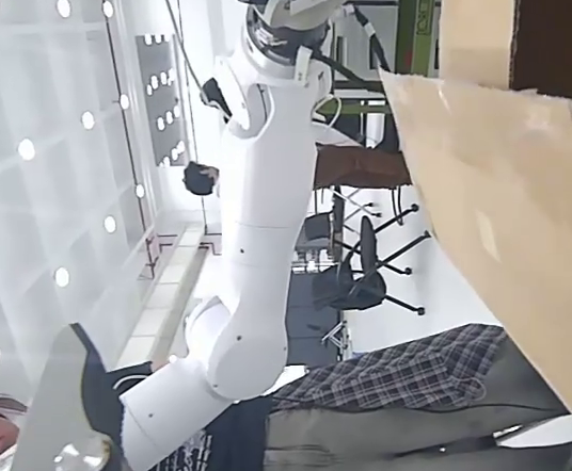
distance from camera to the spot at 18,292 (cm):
657
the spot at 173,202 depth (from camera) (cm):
827
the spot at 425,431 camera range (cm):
80
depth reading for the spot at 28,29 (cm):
687
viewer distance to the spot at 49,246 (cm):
712
